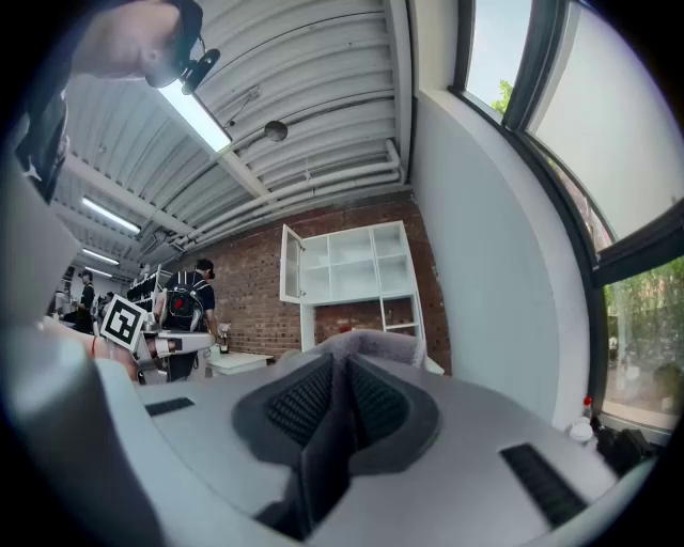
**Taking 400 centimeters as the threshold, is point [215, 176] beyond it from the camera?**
No.

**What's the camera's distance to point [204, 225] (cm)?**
Approximately 200.1 centimeters.

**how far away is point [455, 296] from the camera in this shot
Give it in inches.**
Approximately 45.9 inches.

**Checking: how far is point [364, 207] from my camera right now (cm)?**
Approximately 188.6 centimeters.

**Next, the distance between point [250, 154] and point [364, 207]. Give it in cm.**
Approximately 152.8 centimeters.

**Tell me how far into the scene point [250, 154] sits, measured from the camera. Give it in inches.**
Approximately 57.8 inches.

